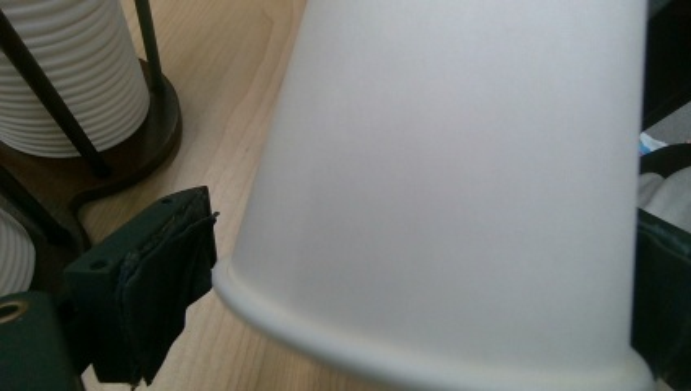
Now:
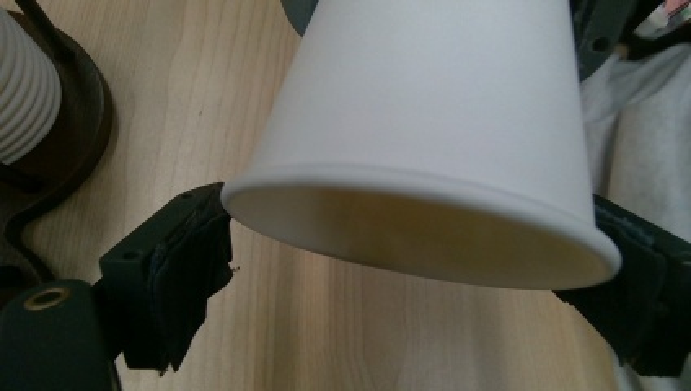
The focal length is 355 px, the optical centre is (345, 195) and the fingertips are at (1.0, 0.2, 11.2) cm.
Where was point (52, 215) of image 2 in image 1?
[107, 201]
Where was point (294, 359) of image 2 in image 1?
[278, 376]
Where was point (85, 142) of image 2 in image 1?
[151, 150]
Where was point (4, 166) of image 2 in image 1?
[94, 152]
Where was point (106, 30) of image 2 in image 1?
[192, 79]
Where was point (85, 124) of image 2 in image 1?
[156, 137]
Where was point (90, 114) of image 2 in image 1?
[162, 132]
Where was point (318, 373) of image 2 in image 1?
out of view
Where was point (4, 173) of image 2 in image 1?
[92, 157]
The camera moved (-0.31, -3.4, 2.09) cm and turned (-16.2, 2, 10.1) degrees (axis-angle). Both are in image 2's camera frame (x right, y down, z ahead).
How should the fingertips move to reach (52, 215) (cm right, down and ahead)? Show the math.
Same point in image 1: (107, 201)
Lens distortion: small
Without the rotation = (107, 201) rotated by (16.2, -2, -10.1) degrees = (80, 143)
Shift in y = 143 - 215 = -72 px
Pixels from centre = 143 - 195 = -52 px
Depth = (focal length × move down - pixels from centre × move ahead) / shift = (355 × (-3.4) - (-52) × 2.09) / (-72) = (-1207 - (-108.68)) / (-72) = -1098.32 / (-72) = 15.3 cm
Right of the camera ≈ -12.8 cm
Down from the camera ≈ 0.9 cm
Offset = (right, down, depth) - fingertips = (-12.8, 0.9, 15.3) - (1.0, 0.2, 11.2) = (-13.8, 0.7, 4.1) cm
Would closing now pinch that exact spot? no
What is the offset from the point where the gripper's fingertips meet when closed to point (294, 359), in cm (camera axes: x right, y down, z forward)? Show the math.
Same point in image 1: (278, 376)
Lens distortion: small
Without the rotation = (278, 376) rotated by (16.2, -2, -10.1) degrees = (294, 273)
Shift in y = 273 - 359 = -86 px
Pixels from centre = 273 - 195 = 78 px
Depth = (focal length × move down - pixels from centre × move ahead) / shift = (355 × (-3.4) - 78 × 2.09) / (-86) = (-1207 - 163.02) / (-86) = -1370.02 / (-86) = 15.9 cm
Right of the camera = (x - centre x) × depth / focal length = (294 - 345) × 15.9 / 355 = -2.3 cm
Down from the camera = (y - centre y) × depth / focal length = (359 - 195) × 15.9 / 355 = 7.3 cm
Offset = (right, down, depth) - fingertips = (-2.3, 7.3, 15.9) - (1.0, 0.2, 11.2) = (-3.3, 7.1, 4.7) cm
Would closing now pinch that exact spot? no
